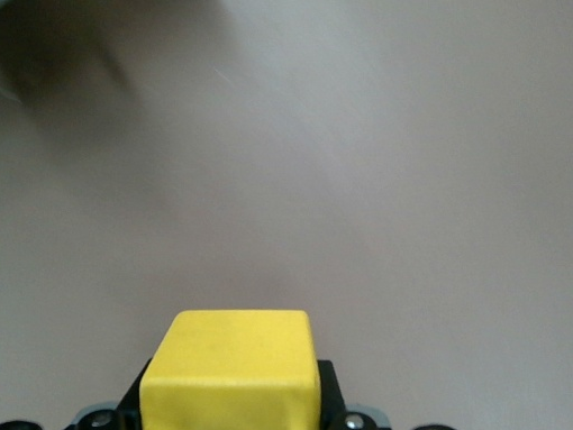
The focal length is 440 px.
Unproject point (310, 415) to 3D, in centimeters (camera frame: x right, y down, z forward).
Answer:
(0.7, 5.5, 11.7)

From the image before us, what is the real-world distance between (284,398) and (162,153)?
25.0 cm

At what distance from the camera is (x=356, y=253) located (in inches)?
12.81

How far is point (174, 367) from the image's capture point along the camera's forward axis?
0.399 ft

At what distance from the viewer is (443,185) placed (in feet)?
1.066

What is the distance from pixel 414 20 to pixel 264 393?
30.0 centimetres

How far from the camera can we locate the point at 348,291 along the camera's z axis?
12.82 inches

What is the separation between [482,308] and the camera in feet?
1.066

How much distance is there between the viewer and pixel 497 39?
324mm

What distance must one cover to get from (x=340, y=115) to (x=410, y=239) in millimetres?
106

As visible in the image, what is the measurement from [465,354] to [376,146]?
6.64 inches

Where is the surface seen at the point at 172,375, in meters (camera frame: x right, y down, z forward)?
(-0.031, 0.044, 0.117)

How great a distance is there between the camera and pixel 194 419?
0.115m

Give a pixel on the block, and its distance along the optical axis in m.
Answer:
(229,393), 0.115 m

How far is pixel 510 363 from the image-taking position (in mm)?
325
